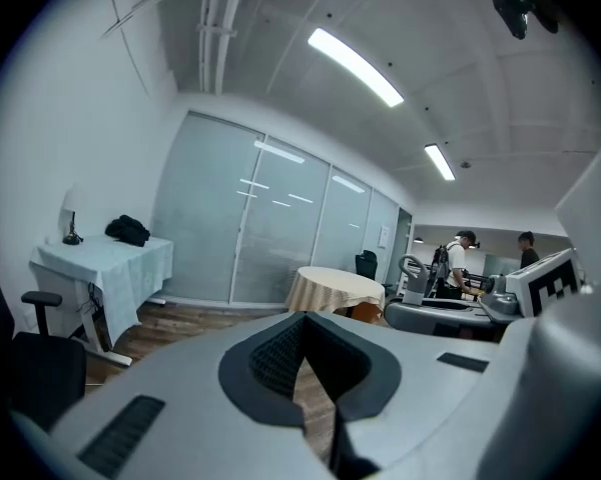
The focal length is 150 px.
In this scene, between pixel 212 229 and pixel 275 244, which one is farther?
pixel 275 244

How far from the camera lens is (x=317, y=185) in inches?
86.67

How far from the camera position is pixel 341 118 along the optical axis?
2287mm

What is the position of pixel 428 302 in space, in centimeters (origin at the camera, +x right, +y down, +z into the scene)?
(16.1, 8.0, 14.9)

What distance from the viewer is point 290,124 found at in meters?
1.907

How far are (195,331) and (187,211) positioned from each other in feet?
4.209

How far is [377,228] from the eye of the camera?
2963 mm

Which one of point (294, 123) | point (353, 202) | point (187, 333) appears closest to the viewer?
point (187, 333)

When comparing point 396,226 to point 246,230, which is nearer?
point 246,230

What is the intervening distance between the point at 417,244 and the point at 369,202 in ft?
8.501

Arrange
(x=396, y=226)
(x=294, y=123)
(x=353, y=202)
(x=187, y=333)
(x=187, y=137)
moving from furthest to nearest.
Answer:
(x=396, y=226) → (x=353, y=202) → (x=294, y=123) → (x=187, y=137) → (x=187, y=333)

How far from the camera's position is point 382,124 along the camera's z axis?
2226mm

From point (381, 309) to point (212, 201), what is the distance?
219.5 cm

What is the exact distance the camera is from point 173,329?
1.068 metres

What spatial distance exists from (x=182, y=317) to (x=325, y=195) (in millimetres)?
2460

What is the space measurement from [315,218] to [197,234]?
158.4 centimetres

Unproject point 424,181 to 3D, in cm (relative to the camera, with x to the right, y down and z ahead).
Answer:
(355.6, -168.5, 347.2)

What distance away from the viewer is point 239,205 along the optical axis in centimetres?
175.1

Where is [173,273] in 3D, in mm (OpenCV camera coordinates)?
(-1494, 399, 1470)

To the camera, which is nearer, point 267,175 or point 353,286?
point 353,286

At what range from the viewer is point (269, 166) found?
6.084 ft

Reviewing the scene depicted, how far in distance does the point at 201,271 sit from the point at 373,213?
3.061 meters

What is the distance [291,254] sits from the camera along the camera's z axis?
2140mm
